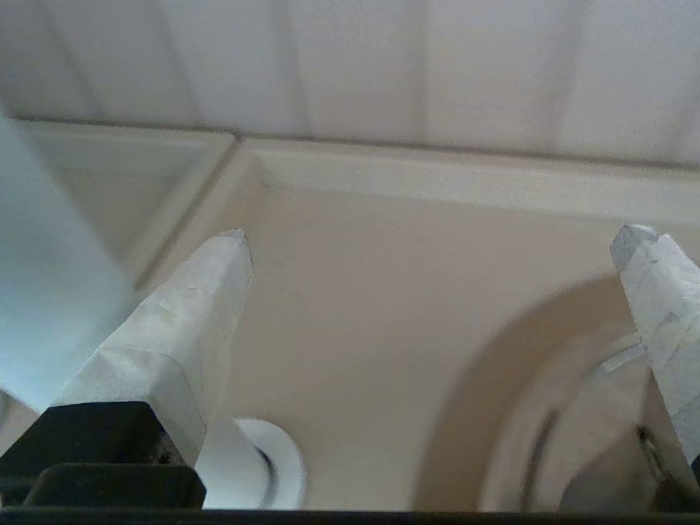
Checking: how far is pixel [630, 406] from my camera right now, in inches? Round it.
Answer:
roughly 8 in
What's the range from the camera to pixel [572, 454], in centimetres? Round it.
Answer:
roughly 20 cm
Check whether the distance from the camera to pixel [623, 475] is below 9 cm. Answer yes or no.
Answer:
no
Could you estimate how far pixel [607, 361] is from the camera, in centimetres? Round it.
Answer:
roughly 23 cm
